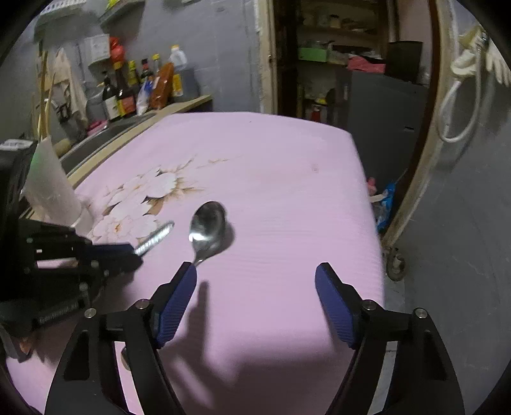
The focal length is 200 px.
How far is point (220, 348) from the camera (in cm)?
10.1
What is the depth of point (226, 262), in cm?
14.8
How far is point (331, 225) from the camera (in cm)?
16.5
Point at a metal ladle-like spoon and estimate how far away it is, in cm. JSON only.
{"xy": [211, 235], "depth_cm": 14.8}
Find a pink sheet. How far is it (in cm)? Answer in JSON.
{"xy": [254, 346], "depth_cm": 10.1}
